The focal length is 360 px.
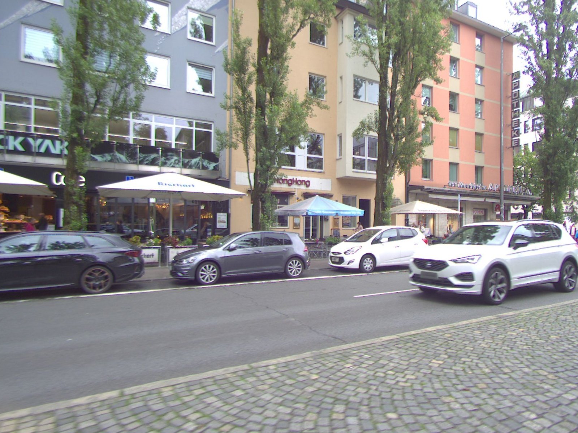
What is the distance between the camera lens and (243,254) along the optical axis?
10.2m

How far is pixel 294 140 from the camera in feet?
54.3

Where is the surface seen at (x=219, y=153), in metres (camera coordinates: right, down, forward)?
(-3.79, -3.31, 19.78)

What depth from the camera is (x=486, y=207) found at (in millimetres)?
31467

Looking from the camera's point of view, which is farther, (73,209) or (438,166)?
(438,166)

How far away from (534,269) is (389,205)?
1531cm

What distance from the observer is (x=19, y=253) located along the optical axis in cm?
795

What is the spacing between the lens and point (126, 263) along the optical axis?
29.4ft

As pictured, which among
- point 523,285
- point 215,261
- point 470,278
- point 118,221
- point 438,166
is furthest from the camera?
point 438,166

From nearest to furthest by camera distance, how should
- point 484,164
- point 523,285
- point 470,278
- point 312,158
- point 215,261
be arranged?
point 470,278 → point 523,285 → point 215,261 → point 312,158 → point 484,164

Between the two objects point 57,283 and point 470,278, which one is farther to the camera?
point 57,283

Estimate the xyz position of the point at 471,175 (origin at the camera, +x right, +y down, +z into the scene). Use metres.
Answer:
(16.12, -3.44, 30.45)

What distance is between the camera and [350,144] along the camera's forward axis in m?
23.7

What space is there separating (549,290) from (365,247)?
562cm

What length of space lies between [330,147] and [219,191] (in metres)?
10.2

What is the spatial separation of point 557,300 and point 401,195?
2154 cm

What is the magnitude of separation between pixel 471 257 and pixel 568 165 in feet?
82.8

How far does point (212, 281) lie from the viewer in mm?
9767

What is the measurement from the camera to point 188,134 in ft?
81.5

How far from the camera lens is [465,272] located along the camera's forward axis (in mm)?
7158

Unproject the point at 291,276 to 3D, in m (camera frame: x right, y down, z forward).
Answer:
(0.09, 1.73, 10.63)

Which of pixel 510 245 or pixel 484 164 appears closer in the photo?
pixel 510 245

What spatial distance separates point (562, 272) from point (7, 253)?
40.2 ft
